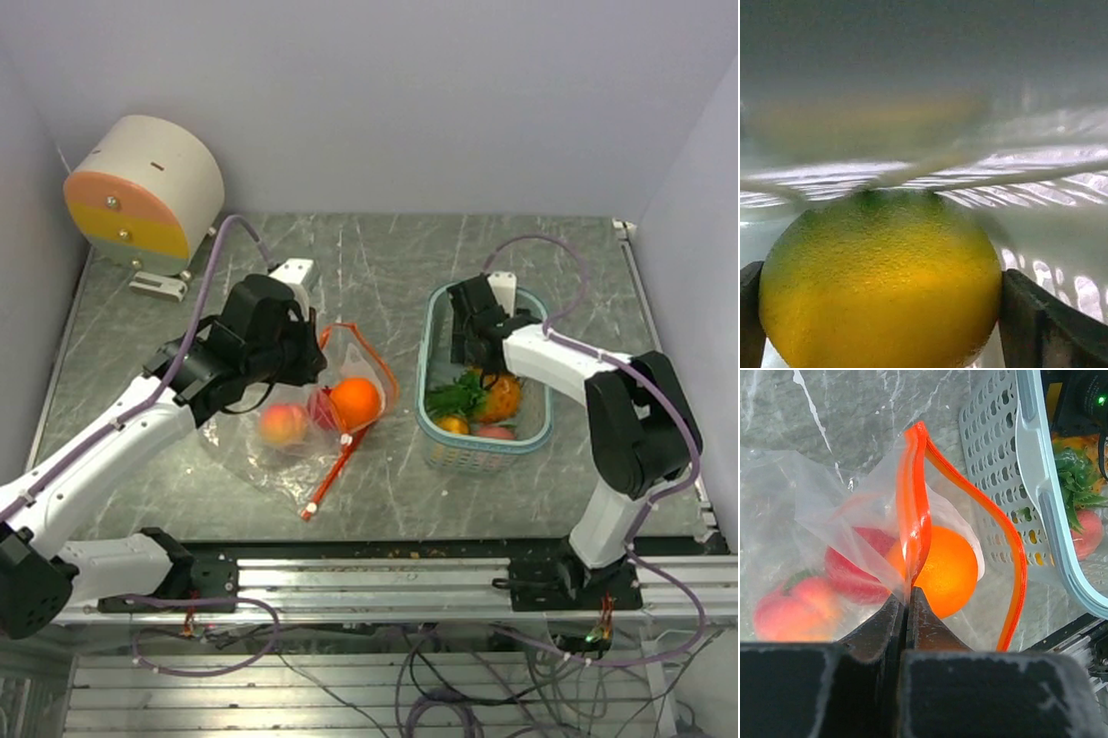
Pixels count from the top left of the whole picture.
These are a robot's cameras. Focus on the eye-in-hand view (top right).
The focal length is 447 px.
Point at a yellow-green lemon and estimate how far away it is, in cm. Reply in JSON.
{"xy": [880, 289], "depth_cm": 11.6}
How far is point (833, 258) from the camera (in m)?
0.119
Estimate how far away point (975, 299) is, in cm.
12.4
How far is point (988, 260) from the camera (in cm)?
13.0
